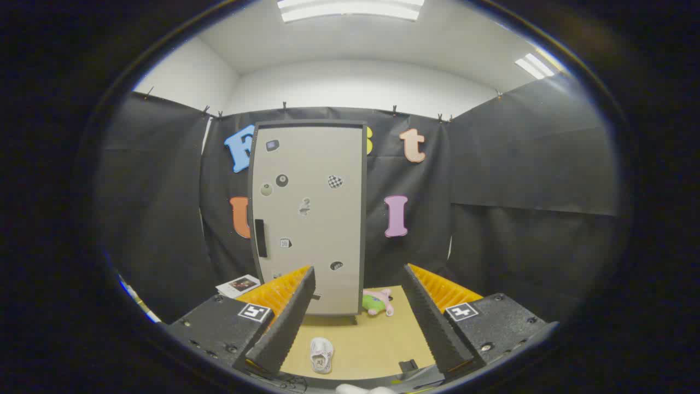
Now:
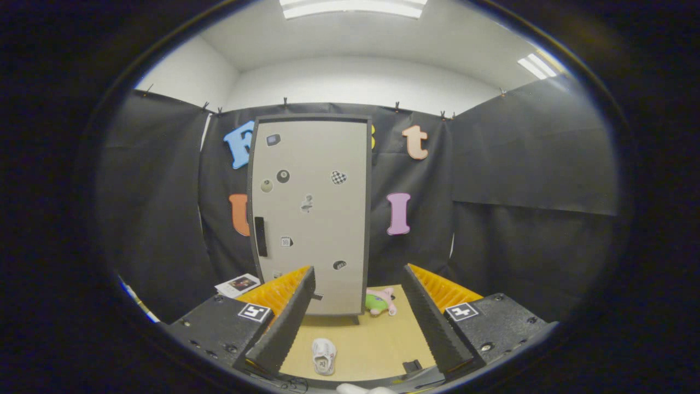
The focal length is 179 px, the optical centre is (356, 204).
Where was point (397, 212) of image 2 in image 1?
[394, 214]
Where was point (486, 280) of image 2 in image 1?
[483, 280]
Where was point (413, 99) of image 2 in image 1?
[410, 102]
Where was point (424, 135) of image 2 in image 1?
[421, 139]
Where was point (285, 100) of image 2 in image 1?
[284, 105]
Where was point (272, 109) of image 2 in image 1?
[272, 113]
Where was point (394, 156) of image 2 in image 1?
[392, 160]
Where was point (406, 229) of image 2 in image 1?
[403, 231]
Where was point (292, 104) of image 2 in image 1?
[291, 108]
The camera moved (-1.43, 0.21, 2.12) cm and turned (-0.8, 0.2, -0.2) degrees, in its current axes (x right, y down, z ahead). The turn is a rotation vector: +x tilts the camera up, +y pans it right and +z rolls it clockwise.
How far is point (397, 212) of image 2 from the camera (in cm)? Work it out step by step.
Match in image 1: (394, 214)
Lens distortion: small
Corrected for the turn = (394, 214) rotated by (0.8, -0.2, 0.2) degrees = (393, 212)
Disparity in x = 393 - 397 = -4 px, too small to triangulate
Depth ≈ 112.8 cm
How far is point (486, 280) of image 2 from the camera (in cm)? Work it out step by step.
Match in image 1: (483, 280)
Lens distortion: too large to triangulate
Depth ≈ 77.5 cm
